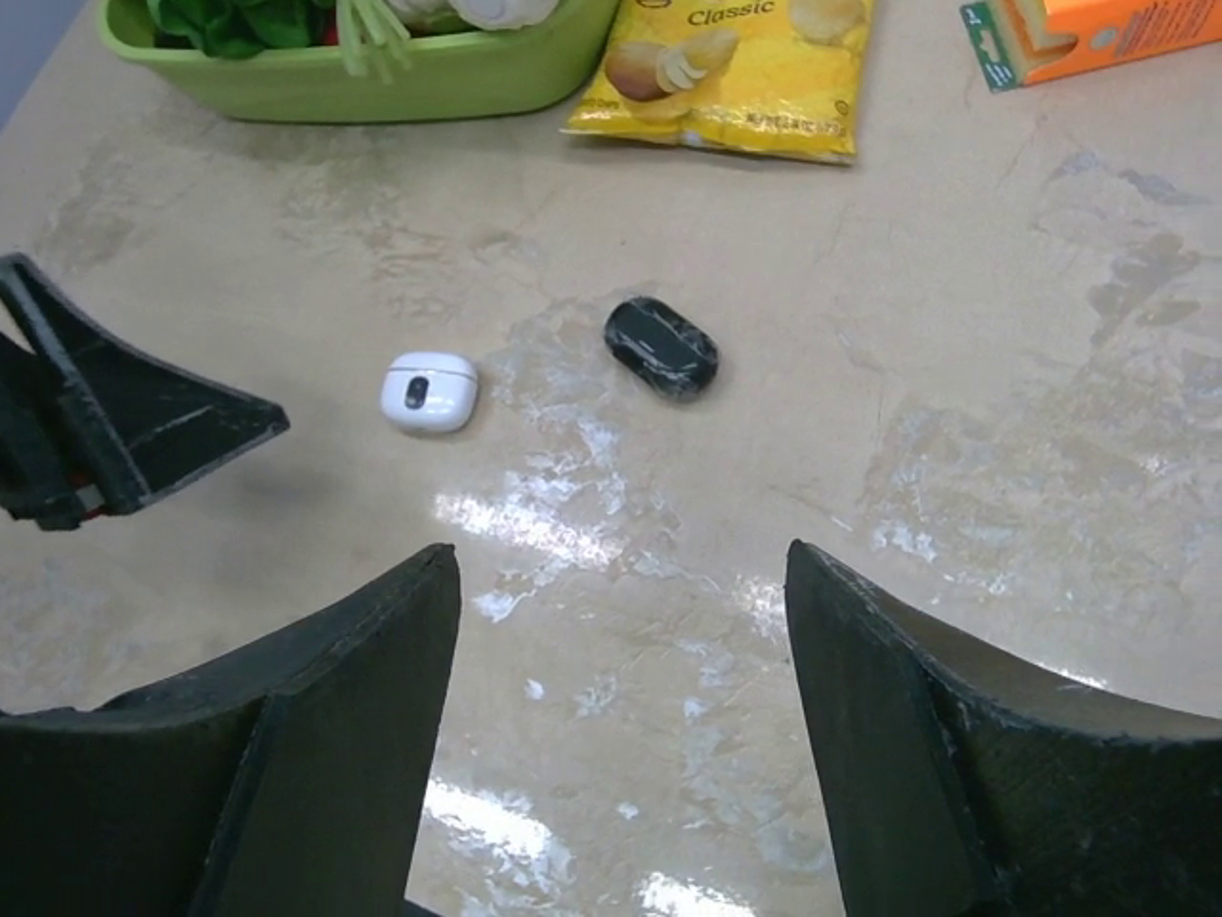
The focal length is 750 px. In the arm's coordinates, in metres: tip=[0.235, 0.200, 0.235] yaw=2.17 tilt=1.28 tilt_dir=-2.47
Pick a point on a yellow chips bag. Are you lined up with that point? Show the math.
Yellow chips bag: at (753, 77)
Where the gripper would land if lowered straight down: (729, 688)
Error right in the picture ~ 0.036 m
Error up in the picture ~ 0.327 m
Picture right, in the arm's axes = (cos(yaw), sin(yaw)) = (cos(2.17), sin(2.17)) = (-0.564, 0.826)
Picture up, in the arm's axes = (-sin(yaw), cos(yaw)) = (-0.826, -0.564)
Move = error right * picture right + error up * picture up = 0.036 * (-0.564, 0.826) + 0.327 * (-0.826, -0.564) = (-0.290, -0.155) m
Goal = tip + move = (0.235, 0.200) + (-0.290, -0.155) = (-0.055, 0.045) m
Length of the move = sqrt((-0.290)**2 + (-0.155)**2) = 0.329 m
Lined up (within 0.02 m)? 0.329 >= 0.02, so no
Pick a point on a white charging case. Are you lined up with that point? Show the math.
White charging case: at (430, 390)
Where the gripper would land if lowered straight down: (729, 688)
Error right in the picture ~ -0.148 m
Error up in the picture ~ 0.154 m
Picture right, in the arm's axes = (cos(yaw), sin(yaw)) = (cos(2.17), sin(2.17)) = (-0.564, 0.826)
Picture up, in the arm's axes = (-sin(yaw), cos(yaw)) = (-0.826, -0.564)
Move = error right * picture right + error up * picture up = -0.148 * (-0.564, 0.826) + 0.154 * (-0.826, -0.564) = (-0.044, -0.209) m
Goal = tip + move = (0.235, 0.200) + (-0.044, -0.209) = (0.191, -0.009) m
Length of the move = sqrt((-0.044)**2 + (-0.209)**2) = 0.214 m
Lined up (within 0.02 m)? 0.214 >= 0.02, so no
